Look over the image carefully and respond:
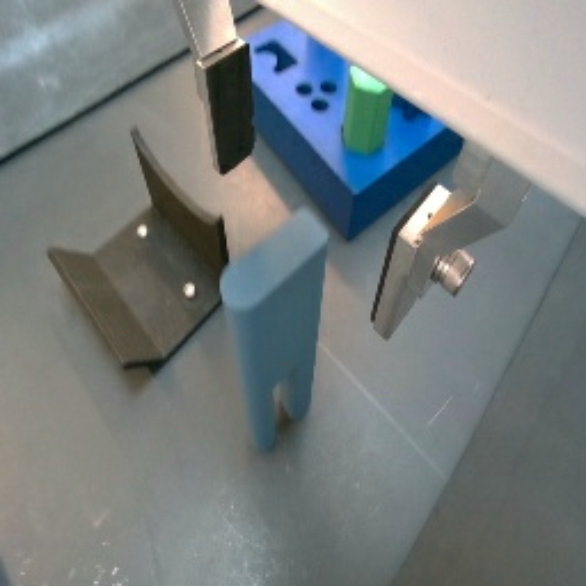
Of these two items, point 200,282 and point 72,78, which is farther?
point 72,78

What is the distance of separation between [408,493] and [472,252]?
194 mm

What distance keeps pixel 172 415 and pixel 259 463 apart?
0.075 metres

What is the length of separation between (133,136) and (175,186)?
54mm

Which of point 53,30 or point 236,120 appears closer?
point 236,120

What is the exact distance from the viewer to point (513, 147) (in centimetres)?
6.7

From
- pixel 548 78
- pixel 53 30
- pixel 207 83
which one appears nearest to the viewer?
pixel 548 78

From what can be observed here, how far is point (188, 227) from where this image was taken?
0.321 meters

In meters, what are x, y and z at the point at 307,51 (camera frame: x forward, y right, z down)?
(0.417, 0.026, -0.213)

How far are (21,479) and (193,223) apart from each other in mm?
193

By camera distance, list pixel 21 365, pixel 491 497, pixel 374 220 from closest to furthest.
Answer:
pixel 491 497 → pixel 21 365 → pixel 374 220

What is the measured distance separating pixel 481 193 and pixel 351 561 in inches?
8.40

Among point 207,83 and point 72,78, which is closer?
point 207,83

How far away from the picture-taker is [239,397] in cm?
28.8

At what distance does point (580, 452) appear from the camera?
0.214 m

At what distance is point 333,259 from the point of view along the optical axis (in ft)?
1.144

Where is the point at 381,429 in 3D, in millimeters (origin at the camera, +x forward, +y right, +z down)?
(277, 74, 79)

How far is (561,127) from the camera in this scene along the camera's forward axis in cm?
6.1

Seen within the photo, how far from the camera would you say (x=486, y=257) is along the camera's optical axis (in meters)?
0.349

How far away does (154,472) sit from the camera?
262 mm

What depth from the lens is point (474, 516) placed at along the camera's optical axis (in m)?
0.224

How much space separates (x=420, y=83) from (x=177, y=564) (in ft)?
0.839

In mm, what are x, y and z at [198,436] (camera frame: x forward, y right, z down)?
(274, -68, 83)
